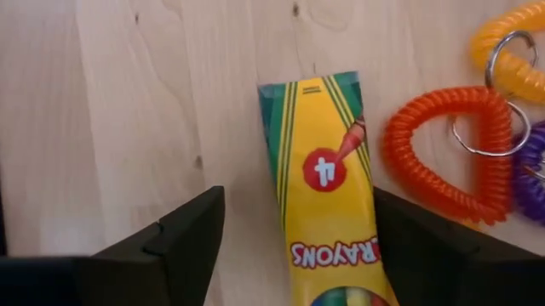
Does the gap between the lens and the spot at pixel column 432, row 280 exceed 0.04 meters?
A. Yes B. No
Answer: A.
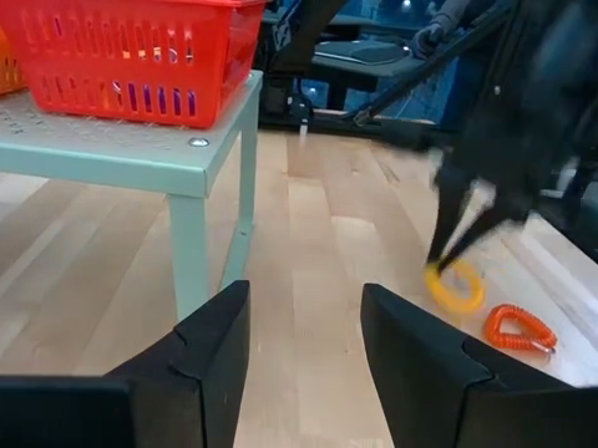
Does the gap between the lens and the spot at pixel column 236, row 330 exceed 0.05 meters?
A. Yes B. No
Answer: A.
